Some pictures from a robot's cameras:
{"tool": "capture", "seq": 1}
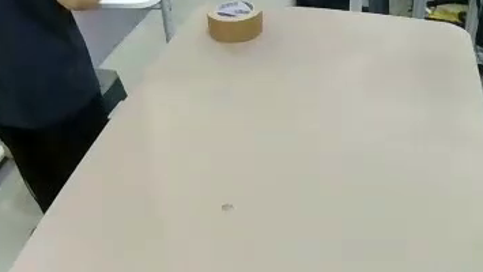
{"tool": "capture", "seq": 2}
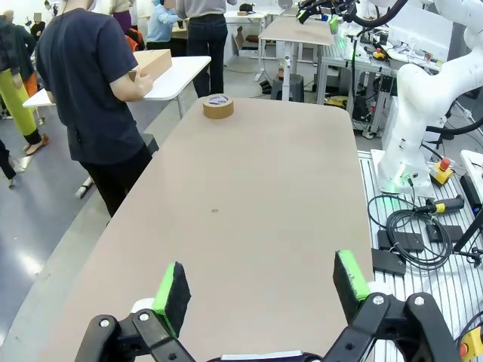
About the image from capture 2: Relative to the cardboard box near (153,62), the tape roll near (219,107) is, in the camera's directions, 367 millimeters to the right, 360 millimeters down and 349 millimeters back.
